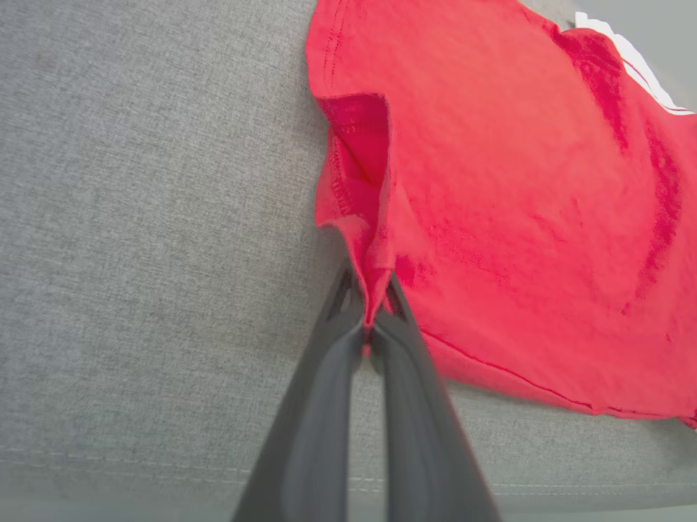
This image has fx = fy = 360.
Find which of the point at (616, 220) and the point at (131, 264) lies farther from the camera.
the point at (616, 220)

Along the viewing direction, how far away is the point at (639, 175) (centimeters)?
27.4 cm

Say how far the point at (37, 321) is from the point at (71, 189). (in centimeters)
5.2 cm

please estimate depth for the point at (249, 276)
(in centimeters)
15.7 cm

